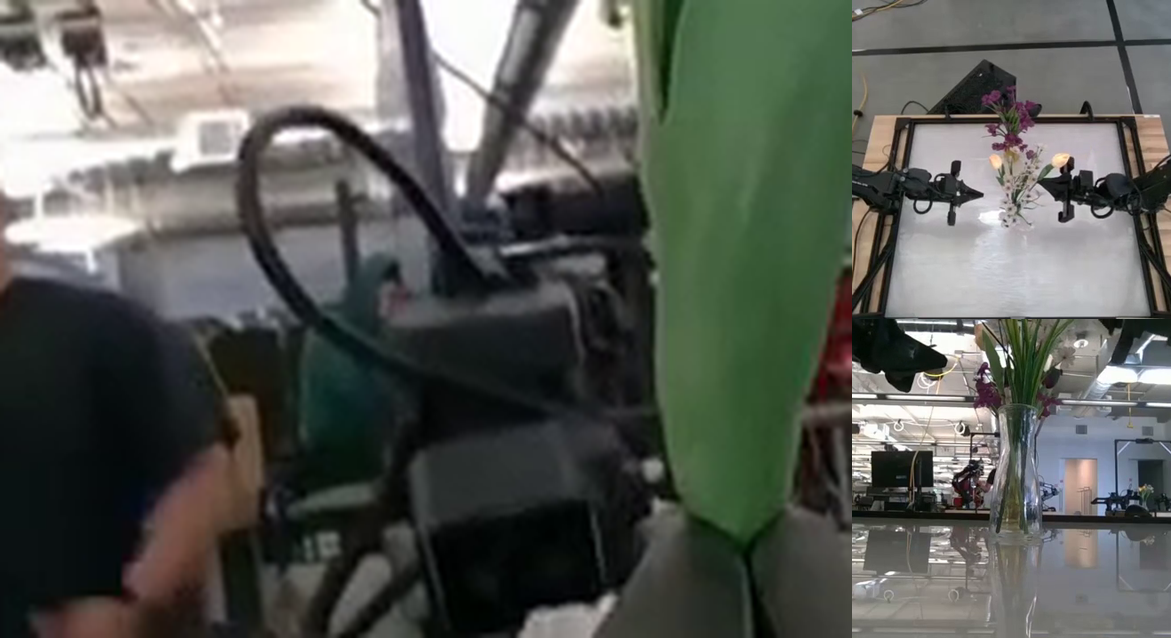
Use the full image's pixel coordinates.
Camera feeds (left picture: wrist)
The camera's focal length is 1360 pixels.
- Is pixel (535, 375) nearer to the camera than pixel (837, 623), or the other way round?
- pixel (837, 623)
- What depth would a depth sensor at the camera report for pixel (48, 43)? Round it.
- 176 inches
- Which is at less depth: pixel (68, 10) or pixel (576, 342)?
- pixel (576, 342)
- From the camera, how far is pixel (156, 161)? Round it.
- 177 inches
- How far does pixel (68, 10) sit from pixel (576, 342)? Round it.
- 170 inches
- In this picture, how far from the camera is pixel (450, 282)? Round it.
- 17 inches
